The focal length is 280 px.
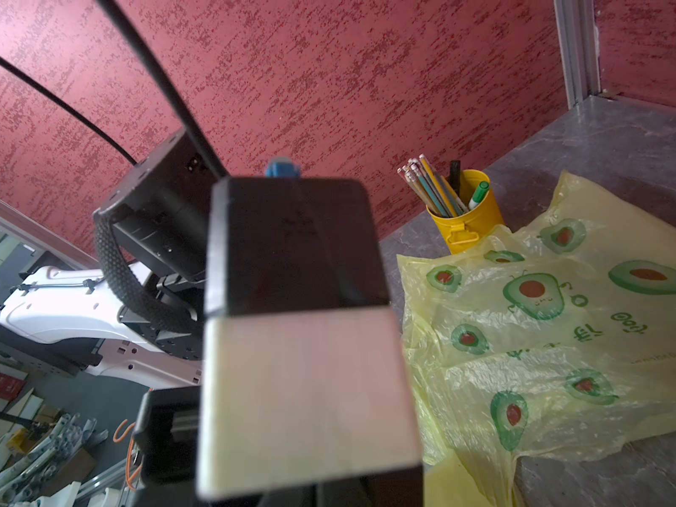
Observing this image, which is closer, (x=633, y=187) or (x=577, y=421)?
(x=577, y=421)

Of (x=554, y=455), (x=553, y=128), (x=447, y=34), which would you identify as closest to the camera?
(x=554, y=455)

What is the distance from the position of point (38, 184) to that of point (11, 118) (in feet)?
0.38

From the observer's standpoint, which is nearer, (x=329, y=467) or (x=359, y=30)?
(x=329, y=467)

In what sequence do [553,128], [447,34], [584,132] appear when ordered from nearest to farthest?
[447,34], [584,132], [553,128]

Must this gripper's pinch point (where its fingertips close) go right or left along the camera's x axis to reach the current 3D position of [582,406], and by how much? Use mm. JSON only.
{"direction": "right", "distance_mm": 260}

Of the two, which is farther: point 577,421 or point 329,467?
point 577,421

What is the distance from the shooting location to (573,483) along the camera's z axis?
1.030 feet

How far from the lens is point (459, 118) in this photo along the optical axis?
0.59 metres

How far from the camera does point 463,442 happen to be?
1.225ft

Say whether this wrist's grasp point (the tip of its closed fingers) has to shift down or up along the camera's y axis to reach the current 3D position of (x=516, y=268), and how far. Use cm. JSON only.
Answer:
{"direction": "up", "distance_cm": 3.1}

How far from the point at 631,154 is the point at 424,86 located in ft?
1.06

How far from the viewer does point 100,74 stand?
0.42 meters

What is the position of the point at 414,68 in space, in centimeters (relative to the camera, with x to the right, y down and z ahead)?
(13.4, -30.9, 52.1)

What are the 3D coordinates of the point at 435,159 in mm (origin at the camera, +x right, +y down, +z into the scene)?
(206, -189, 636)

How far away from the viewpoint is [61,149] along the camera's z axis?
18.27 inches

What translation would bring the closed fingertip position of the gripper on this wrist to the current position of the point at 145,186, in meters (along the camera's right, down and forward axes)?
(-0.078, -0.078, 0.025)

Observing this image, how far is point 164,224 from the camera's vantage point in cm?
13.1

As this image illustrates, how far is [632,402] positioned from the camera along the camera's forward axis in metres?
0.30

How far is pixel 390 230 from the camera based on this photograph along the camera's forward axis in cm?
72.4

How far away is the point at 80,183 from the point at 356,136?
55.1 cm

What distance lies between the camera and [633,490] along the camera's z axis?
294 millimetres

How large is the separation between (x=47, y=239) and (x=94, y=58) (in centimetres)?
37.1

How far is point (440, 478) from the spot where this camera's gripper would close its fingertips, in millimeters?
358

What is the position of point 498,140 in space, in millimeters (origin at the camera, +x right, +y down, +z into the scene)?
(335, -224, 641)

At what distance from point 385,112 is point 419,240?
24.4 cm

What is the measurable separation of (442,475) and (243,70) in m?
0.62
